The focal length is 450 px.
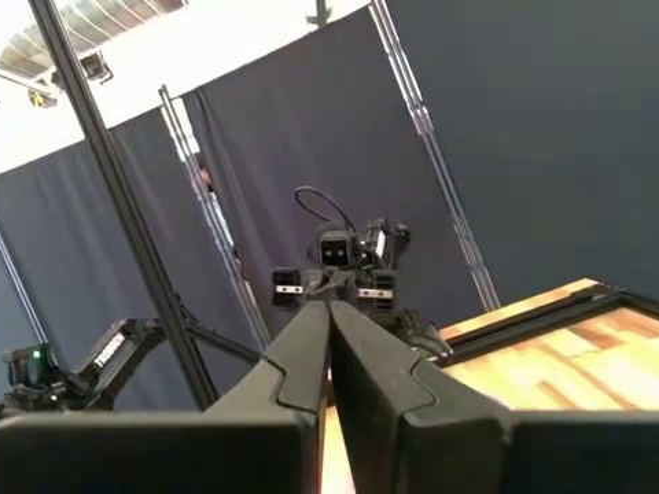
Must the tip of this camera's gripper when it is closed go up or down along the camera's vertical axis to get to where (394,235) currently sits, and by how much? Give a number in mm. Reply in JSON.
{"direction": "up", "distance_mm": 43}

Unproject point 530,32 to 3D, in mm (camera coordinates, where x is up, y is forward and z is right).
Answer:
(690, 1487, 641)

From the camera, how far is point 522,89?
1504 millimetres

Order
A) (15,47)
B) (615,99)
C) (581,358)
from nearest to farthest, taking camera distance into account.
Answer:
(581,358) < (615,99) < (15,47)

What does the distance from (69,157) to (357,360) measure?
71.84 inches

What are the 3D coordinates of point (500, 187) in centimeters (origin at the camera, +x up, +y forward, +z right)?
(19.9, 153.8, 56.3)

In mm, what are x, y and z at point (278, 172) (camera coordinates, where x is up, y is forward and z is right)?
(269, 1597, -190)

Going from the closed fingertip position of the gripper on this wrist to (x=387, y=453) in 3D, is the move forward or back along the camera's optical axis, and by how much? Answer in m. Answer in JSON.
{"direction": "back", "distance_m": 0.044}

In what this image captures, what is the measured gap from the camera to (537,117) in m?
1.508

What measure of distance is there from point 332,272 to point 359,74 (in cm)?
112.0

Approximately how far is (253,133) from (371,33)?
0.529m

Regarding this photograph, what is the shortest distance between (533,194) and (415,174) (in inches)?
15.18

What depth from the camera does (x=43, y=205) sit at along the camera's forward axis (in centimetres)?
159.7

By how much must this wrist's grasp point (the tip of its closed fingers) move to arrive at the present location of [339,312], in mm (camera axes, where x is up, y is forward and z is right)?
(4, -11, 2)

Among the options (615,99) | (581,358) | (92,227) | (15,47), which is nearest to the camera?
(581,358)

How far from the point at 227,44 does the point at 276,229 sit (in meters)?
1.457

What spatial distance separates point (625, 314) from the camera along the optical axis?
739 mm

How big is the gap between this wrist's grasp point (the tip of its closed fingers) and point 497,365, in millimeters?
692

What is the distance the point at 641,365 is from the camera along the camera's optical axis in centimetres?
59.4

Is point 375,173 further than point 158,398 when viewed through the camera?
No

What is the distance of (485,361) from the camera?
75.9cm

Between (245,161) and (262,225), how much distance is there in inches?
9.61

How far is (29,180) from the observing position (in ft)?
5.229

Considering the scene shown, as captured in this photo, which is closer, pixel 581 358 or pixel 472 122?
pixel 581 358

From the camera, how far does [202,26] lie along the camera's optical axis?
2.524m

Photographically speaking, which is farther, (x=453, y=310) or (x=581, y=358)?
(x=453, y=310)

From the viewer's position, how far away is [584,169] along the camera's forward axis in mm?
1510
